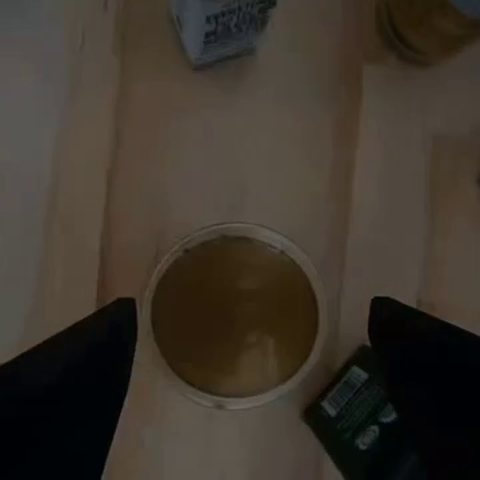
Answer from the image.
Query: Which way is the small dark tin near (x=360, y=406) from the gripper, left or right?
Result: right
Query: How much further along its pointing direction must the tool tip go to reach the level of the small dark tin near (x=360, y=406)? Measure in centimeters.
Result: 7.8 centimeters
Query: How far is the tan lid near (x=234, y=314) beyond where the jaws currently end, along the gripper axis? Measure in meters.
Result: 0.029 meters
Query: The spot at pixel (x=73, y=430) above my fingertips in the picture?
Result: no
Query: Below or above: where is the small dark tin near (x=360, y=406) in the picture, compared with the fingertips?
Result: below
